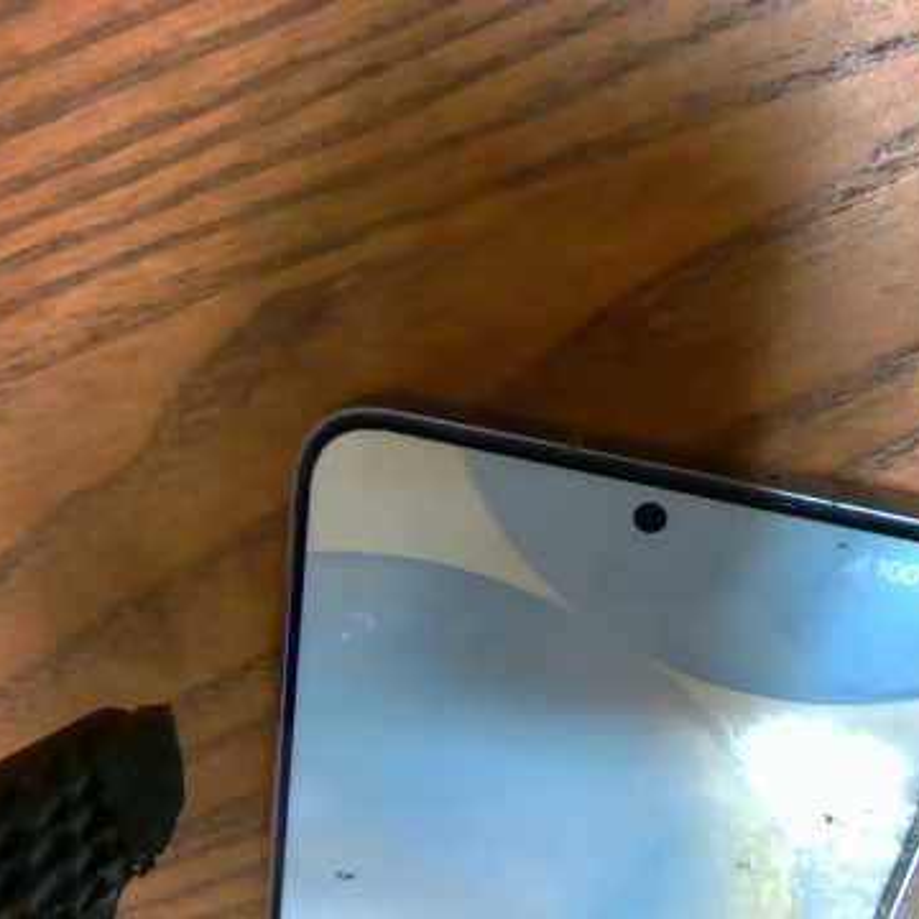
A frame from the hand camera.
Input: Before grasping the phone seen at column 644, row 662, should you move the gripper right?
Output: Yes
